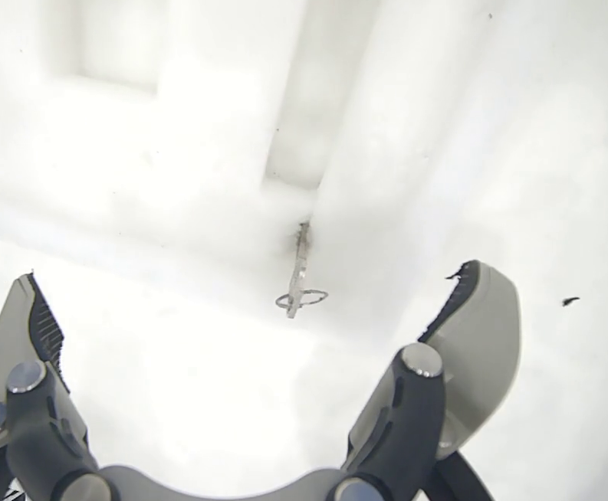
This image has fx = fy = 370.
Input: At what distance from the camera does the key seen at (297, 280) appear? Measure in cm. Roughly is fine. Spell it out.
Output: fifteen centimetres
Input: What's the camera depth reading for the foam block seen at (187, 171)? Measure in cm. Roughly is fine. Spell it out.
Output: fourteen centimetres
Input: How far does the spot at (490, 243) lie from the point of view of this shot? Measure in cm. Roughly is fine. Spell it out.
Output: nineteen centimetres
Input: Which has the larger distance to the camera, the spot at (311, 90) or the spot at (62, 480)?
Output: the spot at (311, 90)
